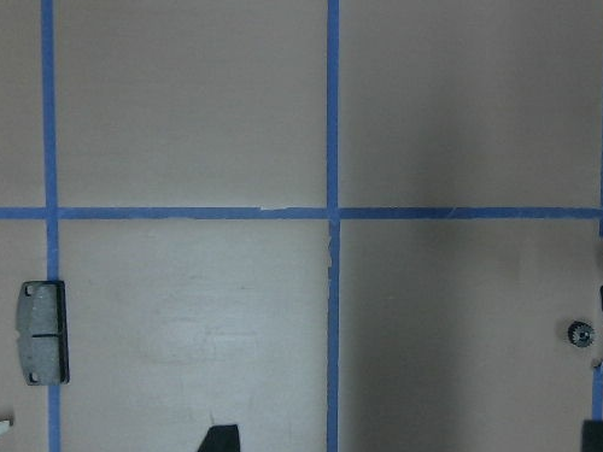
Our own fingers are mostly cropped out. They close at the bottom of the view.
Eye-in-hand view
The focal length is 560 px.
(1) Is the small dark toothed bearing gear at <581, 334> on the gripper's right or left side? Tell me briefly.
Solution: My answer: right.
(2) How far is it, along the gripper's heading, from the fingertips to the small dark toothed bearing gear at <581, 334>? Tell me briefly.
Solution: Around 13 inches forward.
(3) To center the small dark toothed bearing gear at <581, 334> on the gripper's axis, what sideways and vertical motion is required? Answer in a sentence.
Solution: You'd move 7 inches right and 3 inches down.
